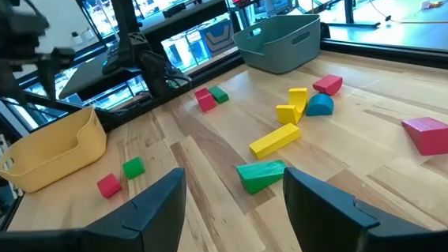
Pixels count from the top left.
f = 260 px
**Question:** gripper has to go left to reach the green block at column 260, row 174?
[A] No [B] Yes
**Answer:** A

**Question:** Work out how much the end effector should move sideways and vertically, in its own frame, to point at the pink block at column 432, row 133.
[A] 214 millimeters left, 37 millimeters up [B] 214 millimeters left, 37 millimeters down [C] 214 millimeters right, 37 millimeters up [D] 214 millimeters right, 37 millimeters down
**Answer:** D

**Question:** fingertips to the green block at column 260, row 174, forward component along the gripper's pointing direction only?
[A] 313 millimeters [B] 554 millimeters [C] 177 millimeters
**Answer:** C

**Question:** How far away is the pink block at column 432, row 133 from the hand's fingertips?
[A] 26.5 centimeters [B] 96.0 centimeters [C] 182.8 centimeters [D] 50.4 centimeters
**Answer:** A

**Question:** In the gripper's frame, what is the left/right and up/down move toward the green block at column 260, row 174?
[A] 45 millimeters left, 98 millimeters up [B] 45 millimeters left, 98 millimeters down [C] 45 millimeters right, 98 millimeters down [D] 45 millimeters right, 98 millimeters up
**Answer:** C

